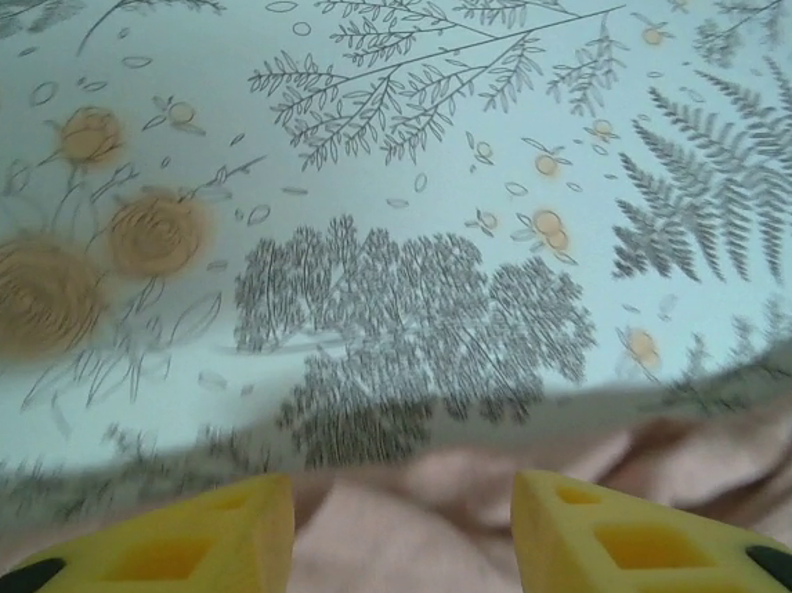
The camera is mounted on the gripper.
What translation, sideways and vertical only, points the jaws at the pink cloth located at (405, 546), in metres?
0.002 right / 0.059 down
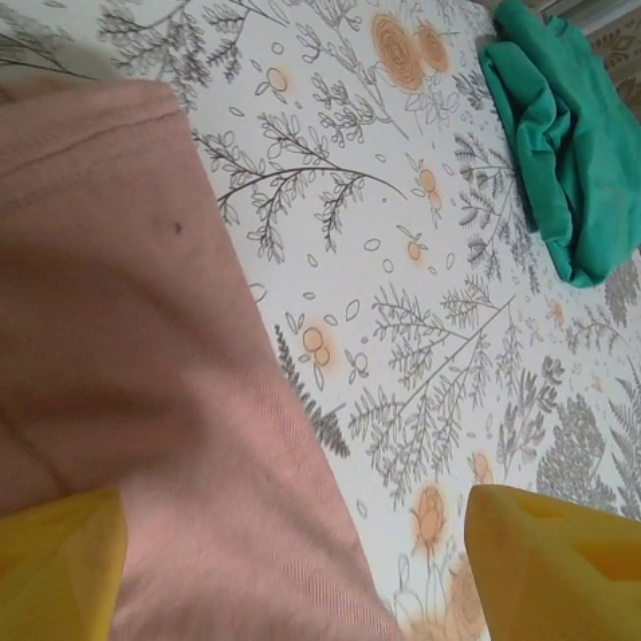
What translation, sideways and vertical only, points the jaws at the cloth located at (581, 150), in metres?
0.182 right / 0.026 up
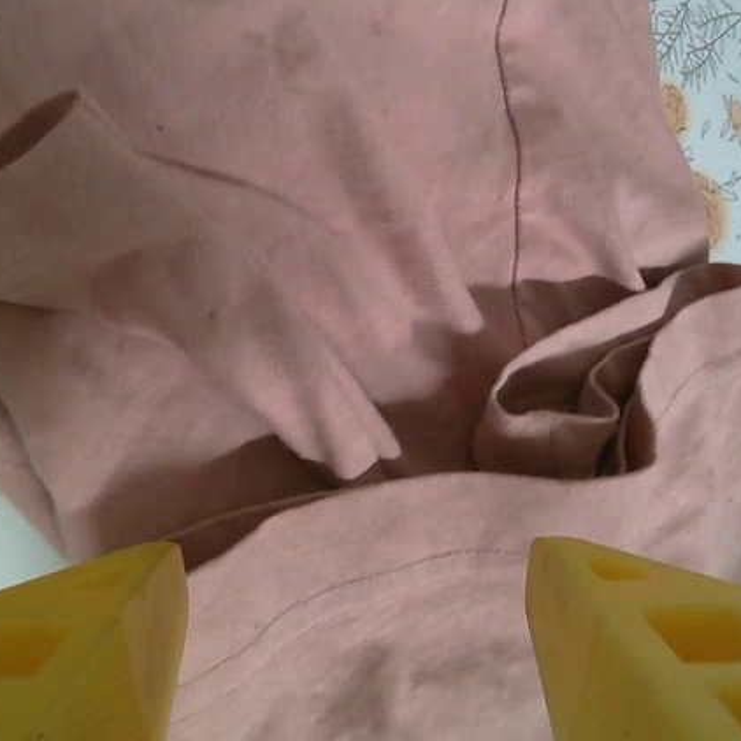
What translation, sideways and vertical only, points the jaws at the cloth located at (271, 223), in metres?
0.019 left / 0.022 up
